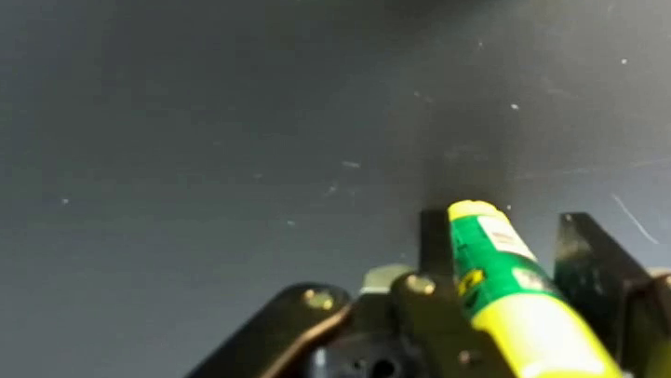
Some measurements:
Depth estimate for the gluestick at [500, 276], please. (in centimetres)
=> 14.8 cm, roughly.
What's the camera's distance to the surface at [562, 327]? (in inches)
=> The depth is 4.9 in.
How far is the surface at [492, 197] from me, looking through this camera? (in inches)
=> About 9.2 in from the camera.
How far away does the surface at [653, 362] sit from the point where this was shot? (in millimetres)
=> I'd estimate 119 mm.
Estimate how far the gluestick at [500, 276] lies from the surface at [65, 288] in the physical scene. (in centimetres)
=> Just about 16.6 cm.
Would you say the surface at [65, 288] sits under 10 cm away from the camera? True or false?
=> false
